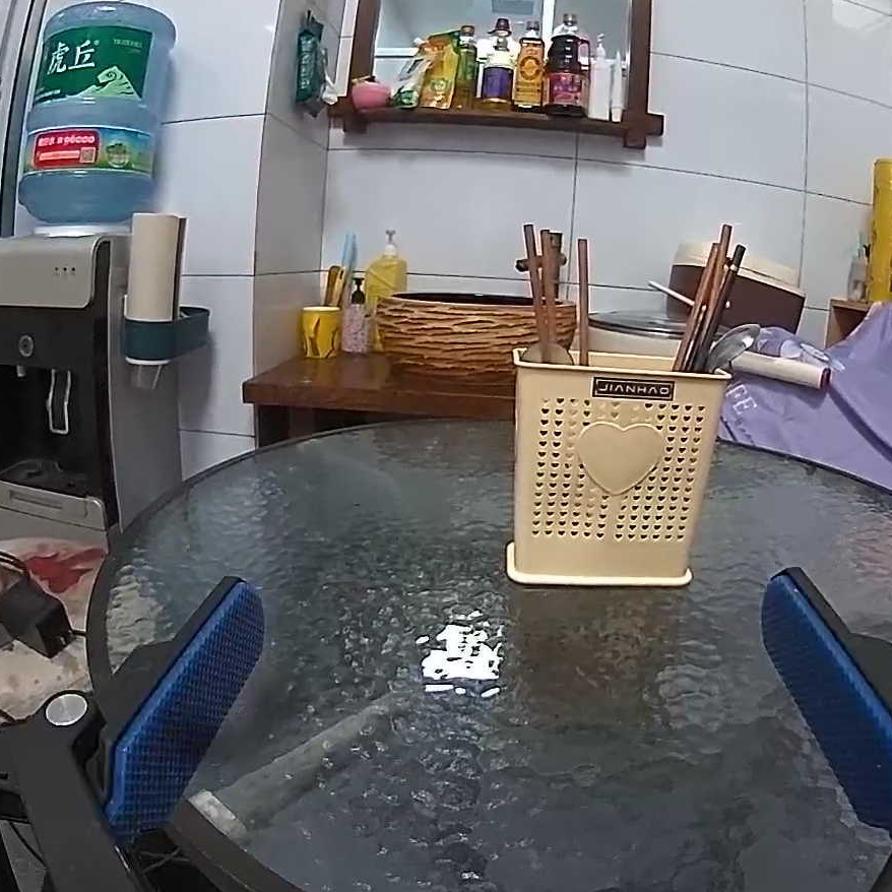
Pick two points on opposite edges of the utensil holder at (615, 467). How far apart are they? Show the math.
True span ≈ 13.2 cm
Opposite edges: (515, 466), (707, 475)
Span in pixels = √((707 - 515)² + (475 - 466)²) = 192 px
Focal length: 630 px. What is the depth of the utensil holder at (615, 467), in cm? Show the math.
Depth = focal length × true span / span in pixels = 630 × 13.2 / 192 = 43.3 cm
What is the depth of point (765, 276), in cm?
124.8
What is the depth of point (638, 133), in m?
1.353
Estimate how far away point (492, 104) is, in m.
1.295
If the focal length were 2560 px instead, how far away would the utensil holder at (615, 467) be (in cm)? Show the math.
Depth = focal length × true span / span in pixels = 2560 × 13.2 / 192 = 176.0 cm
